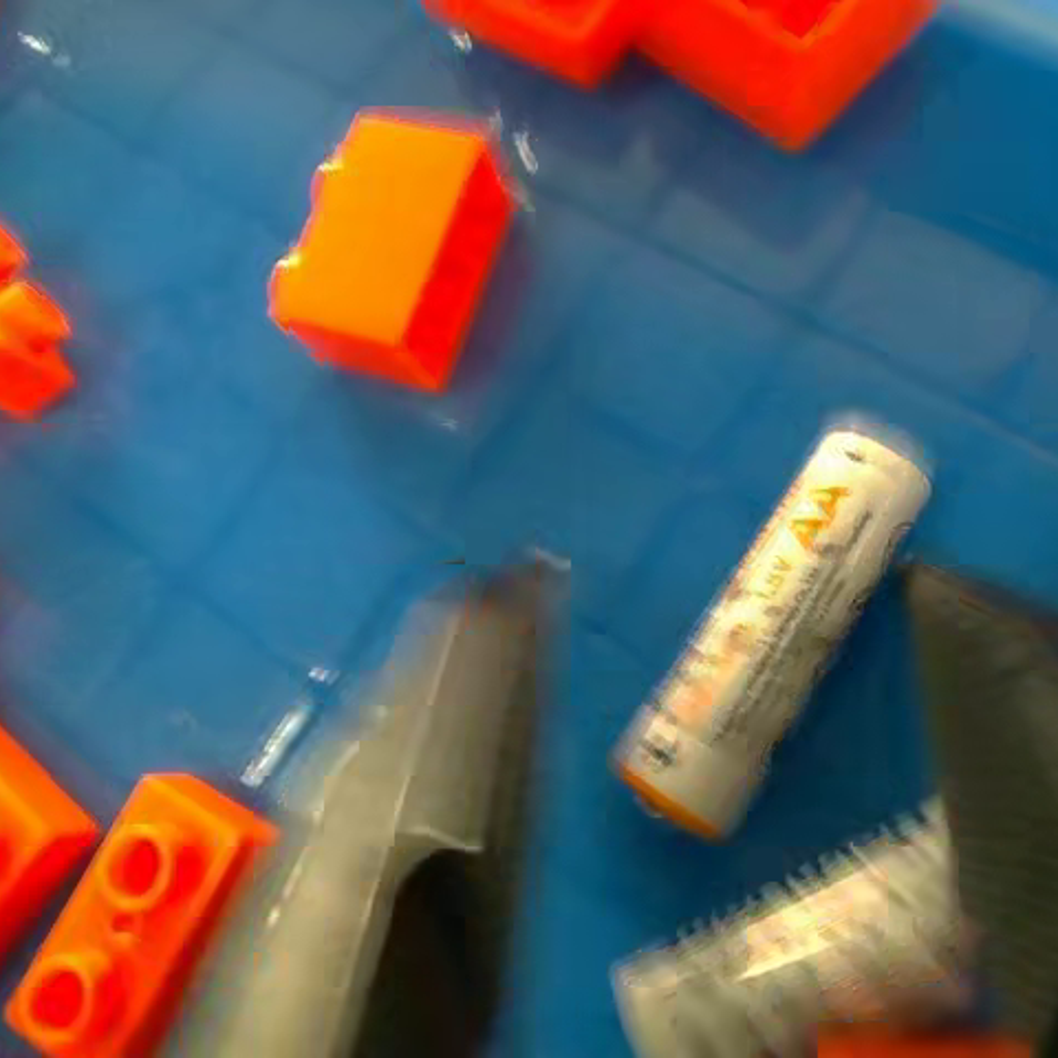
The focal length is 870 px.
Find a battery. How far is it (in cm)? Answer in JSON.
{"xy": [691, 754], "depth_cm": 10.4}
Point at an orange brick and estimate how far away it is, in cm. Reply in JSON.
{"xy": [104, 981], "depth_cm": 10.1}
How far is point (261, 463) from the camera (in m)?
0.135
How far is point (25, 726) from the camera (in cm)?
12.8
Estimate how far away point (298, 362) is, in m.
0.139
